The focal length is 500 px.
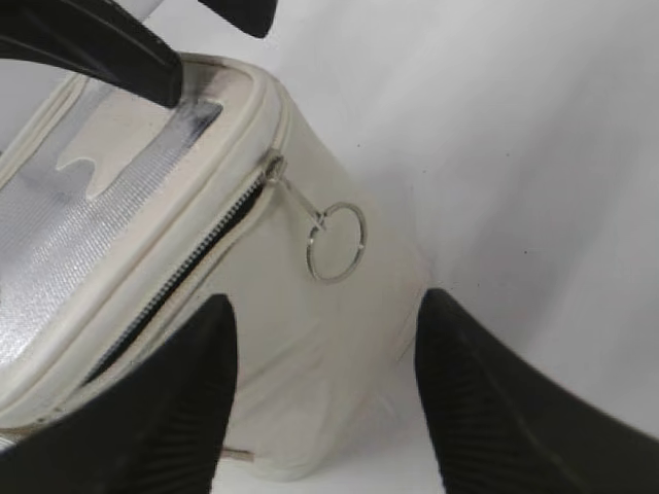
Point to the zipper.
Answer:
(175, 279)

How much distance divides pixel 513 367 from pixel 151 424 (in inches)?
2.23

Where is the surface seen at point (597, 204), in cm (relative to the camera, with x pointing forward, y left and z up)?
(25.9, -13.5, 1.2)

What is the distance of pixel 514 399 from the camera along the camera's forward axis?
0.246 ft

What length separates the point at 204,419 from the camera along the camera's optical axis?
9.5 centimetres

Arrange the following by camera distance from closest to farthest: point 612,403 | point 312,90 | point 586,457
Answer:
point 586,457
point 612,403
point 312,90

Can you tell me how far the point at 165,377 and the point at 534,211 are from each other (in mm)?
237

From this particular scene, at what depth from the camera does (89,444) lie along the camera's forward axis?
0.065m

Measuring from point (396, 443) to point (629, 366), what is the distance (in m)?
0.109

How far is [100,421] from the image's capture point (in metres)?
0.071

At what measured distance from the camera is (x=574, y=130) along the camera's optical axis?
11.21 inches

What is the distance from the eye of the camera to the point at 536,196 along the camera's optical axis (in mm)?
277

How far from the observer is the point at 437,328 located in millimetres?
101

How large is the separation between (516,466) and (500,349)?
28 millimetres

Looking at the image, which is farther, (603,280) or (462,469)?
(603,280)

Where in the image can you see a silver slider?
(273, 167)

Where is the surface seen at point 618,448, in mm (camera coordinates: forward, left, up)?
(62, -35, -27)

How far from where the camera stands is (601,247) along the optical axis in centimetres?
24.7

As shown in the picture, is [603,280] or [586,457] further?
[603,280]
